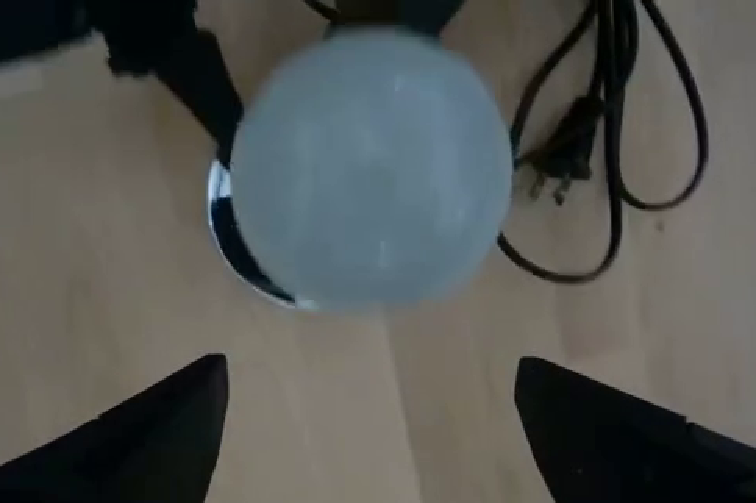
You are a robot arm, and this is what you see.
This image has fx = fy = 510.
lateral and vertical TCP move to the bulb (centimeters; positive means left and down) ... (0.0, -4.1)
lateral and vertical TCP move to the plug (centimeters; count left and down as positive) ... (-10.3, -2.5)
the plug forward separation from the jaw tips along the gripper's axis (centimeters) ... 15.2
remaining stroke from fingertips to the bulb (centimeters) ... 2.1
